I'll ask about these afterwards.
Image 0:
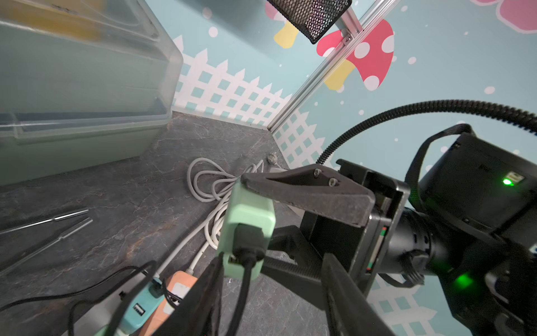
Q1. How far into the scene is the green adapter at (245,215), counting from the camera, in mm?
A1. 100 millimetres.

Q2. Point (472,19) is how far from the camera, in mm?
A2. 445 millimetres.

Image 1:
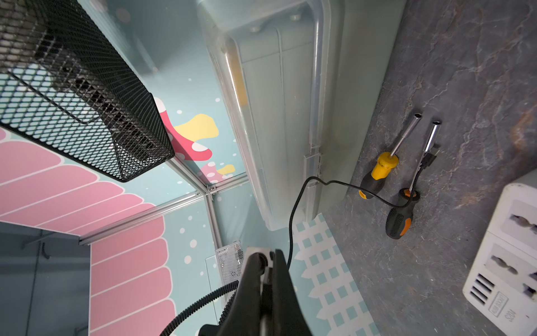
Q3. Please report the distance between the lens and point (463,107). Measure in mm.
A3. 187 millimetres.

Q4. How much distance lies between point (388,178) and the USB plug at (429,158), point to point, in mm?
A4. 85 millimetres.

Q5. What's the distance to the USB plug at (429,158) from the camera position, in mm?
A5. 236 millimetres.

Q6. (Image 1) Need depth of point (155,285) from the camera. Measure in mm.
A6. 723 millimetres.

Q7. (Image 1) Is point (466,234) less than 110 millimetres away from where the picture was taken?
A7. No.

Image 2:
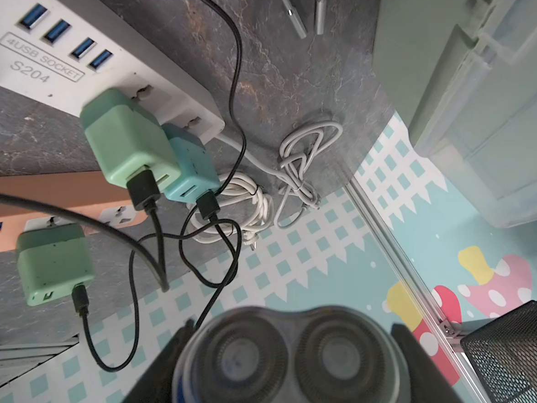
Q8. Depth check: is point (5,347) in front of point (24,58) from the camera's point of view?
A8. No.

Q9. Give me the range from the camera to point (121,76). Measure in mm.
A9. 165 millimetres.

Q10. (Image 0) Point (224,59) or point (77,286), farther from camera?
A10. Point (224,59).

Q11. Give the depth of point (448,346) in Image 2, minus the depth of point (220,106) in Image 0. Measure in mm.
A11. 116 millimetres.

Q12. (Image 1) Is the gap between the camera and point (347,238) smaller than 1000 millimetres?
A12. Yes.

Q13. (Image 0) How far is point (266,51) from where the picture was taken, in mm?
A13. 530 millimetres.

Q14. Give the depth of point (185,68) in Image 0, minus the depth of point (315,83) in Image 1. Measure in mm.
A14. 245 millimetres.

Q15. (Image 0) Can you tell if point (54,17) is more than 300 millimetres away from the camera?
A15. No.

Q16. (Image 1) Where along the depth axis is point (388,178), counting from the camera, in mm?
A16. 316 millimetres.

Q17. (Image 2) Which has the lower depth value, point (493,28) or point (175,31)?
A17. Point (493,28).

